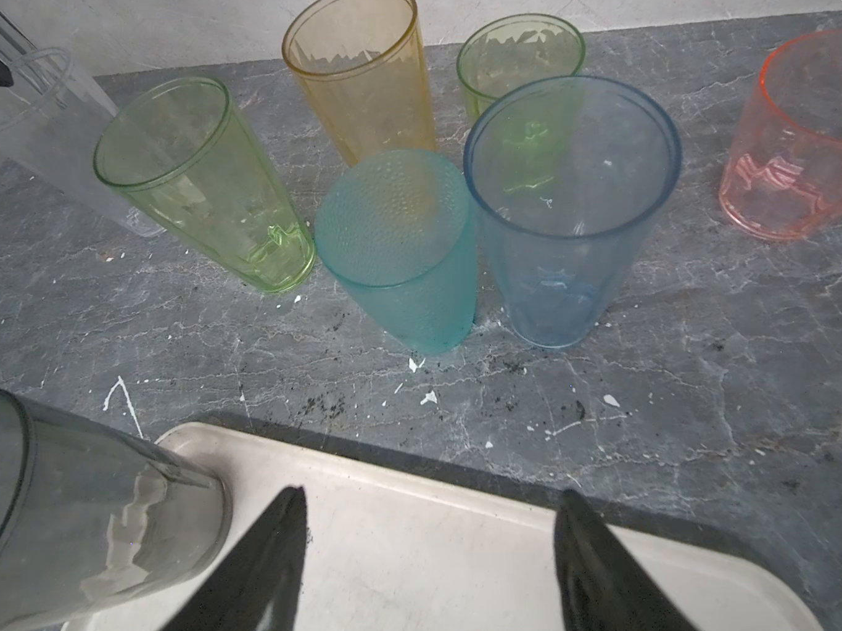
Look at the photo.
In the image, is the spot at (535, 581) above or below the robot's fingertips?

below

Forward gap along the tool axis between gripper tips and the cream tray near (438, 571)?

approximately 69 mm

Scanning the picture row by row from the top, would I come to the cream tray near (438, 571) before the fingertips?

no

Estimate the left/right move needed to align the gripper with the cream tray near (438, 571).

right: 8 mm

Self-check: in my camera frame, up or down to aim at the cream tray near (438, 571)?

down

